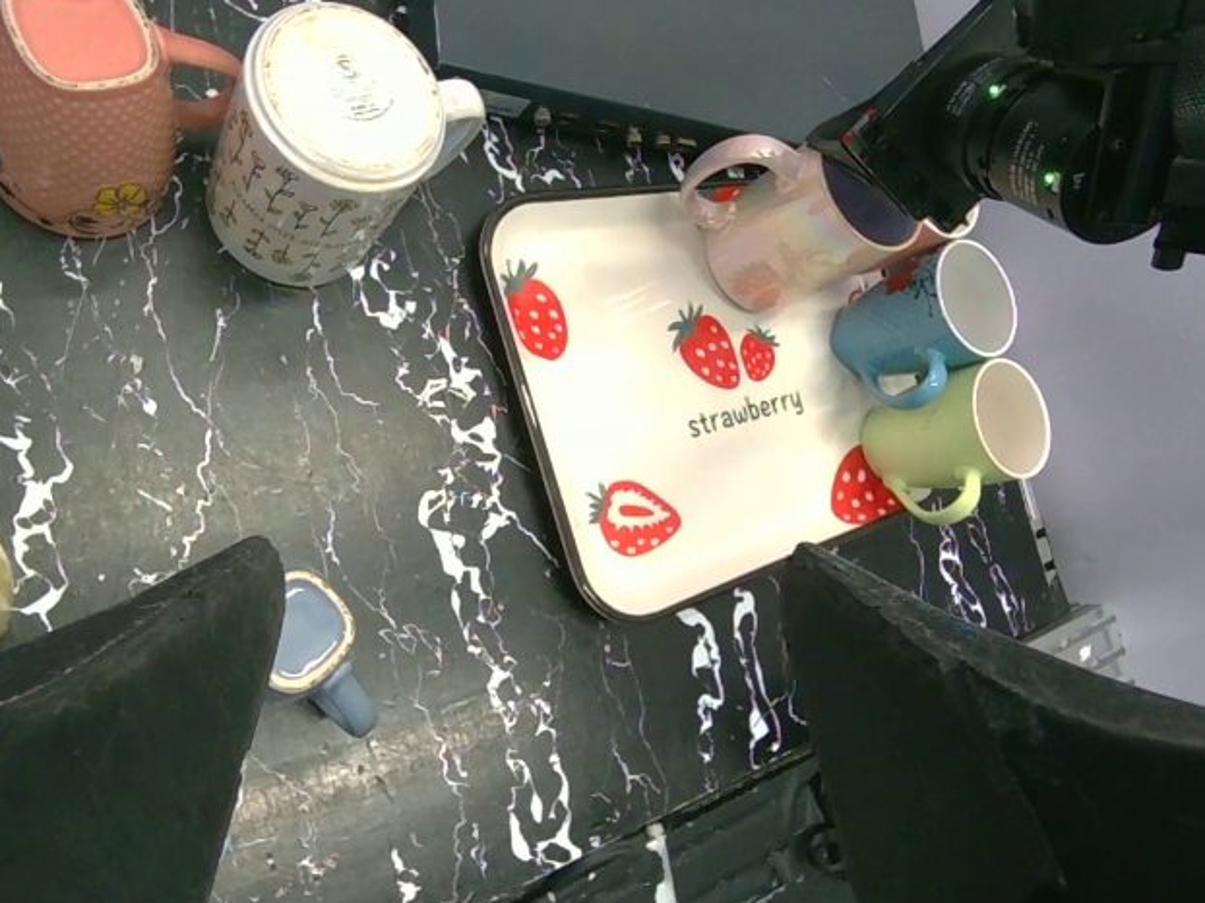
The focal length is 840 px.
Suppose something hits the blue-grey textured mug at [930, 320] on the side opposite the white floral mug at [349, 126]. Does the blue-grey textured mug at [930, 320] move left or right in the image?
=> Left.
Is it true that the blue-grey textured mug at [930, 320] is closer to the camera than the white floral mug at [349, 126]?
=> No.
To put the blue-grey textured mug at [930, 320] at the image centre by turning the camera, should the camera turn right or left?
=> Right.
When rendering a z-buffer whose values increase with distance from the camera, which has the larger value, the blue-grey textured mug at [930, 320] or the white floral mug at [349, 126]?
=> The blue-grey textured mug.
